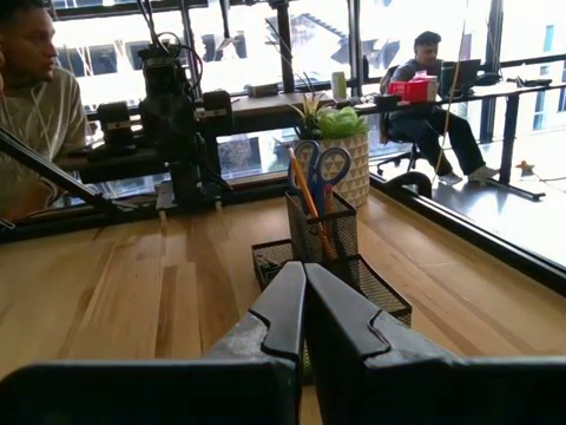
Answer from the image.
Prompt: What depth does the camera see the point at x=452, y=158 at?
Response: 3365 mm

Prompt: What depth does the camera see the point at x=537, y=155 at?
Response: 3662 mm

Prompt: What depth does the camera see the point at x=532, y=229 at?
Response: 2335 mm

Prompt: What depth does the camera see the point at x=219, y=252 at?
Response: 552 mm

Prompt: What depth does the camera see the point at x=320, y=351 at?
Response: 84 mm

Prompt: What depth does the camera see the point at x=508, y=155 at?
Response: 3099 mm

